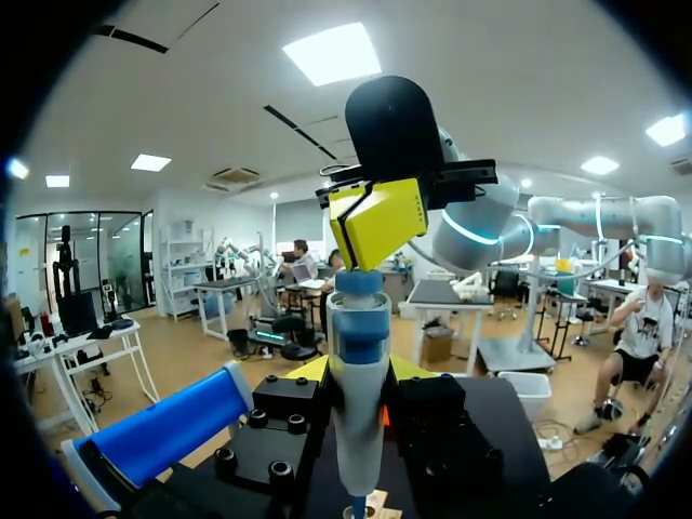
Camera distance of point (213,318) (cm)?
About 337 cm
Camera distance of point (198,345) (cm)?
About 238 cm
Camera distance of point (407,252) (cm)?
About 510 cm
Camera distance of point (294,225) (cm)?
About 596 cm
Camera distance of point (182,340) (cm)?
About 246 cm
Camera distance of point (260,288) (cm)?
About 275 cm
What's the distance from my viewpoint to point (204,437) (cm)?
About 17 cm
